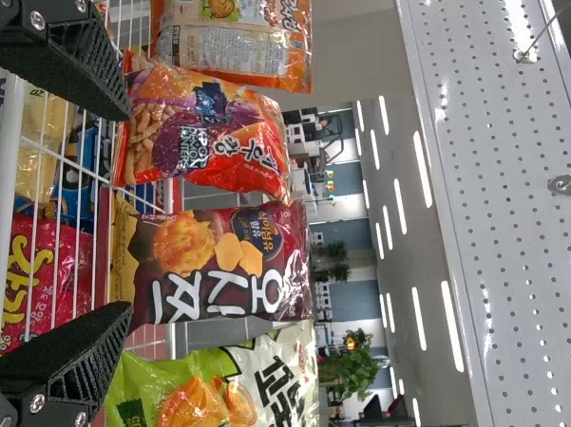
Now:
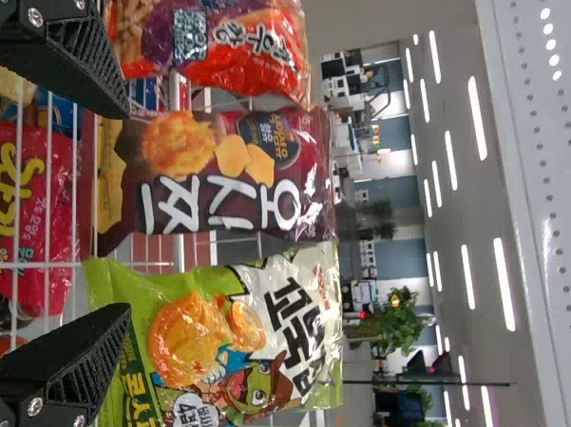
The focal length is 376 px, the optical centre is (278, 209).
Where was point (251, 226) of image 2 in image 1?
[243, 312]
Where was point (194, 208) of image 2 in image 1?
[196, 299]
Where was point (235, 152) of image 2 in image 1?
[230, 249]
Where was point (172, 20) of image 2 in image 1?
[179, 135]
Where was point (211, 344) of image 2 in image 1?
[211, 424]
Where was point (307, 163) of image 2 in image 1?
[288, 253]
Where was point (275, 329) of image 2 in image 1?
[265, 405]
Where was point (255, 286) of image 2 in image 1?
[246, 366]
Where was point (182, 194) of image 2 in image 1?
[187, 288]
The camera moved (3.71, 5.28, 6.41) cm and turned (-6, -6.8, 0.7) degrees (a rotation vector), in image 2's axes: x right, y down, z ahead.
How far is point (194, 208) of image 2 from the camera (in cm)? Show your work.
Same point in image 1: (196, 299)
Lens distortion: small
Without the rotation = (196, 299) rotated by (6, 6.8, -0.7) degrees = (244, 258)
Parallax in x = 244 - 194 = 50 px
Pixels from centre = 244 - 278 = -34 px
Depth = (focal length * move right - pixels from centre * move ahead) / parallax = (376 * 3.71 - (-34) * 6.41) / 50 = (1394.96 - (-217.94)) / 50 = 1612.9 / 50 = 32.3 cm
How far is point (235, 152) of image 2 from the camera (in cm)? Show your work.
Same point in image 1: (230, 249)
Lens distortion: small
Without the rotation = (230, 249) rotated by (6, 6.8, -0.7) degrees = (275, 210)
Parallax in y = 210 - 152 = 58 px
Pixels from centre = 210 - 209 = 1 px
Depth = (focal length * move down - pixels from centre * move ahead) / parallax = (376 * 5.28 - 1 * 6.41) / 58 = (1985.28 - 6.41) / 58 = 1978.87 / 58 = 34.1 cm
